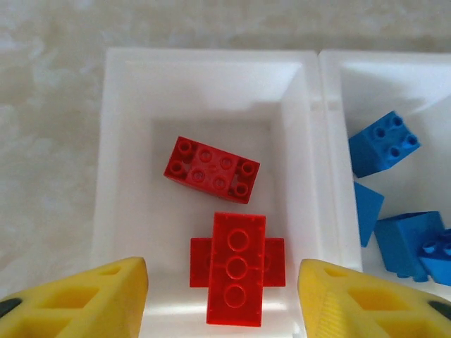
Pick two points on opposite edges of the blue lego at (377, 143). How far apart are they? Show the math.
Real size ≈ 3.1 cm
Edges: (367, 127), (392, 166)
Size in pixels = sqrt((392 - 367)^2 + (166 - 127)^2) = 46 px
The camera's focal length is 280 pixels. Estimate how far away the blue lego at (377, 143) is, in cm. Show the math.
Depth = focal length * real size / size in pixels = 280 * 3.1 / 46 = 18.9 cm
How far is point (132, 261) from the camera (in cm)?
8.5
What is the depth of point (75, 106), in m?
0.227
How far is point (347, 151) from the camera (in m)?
0.147
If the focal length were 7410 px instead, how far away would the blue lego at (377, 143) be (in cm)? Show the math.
Depth = focal length * real size / size in pixels = 7410 * 3.1 / 46 = 499.4 cm
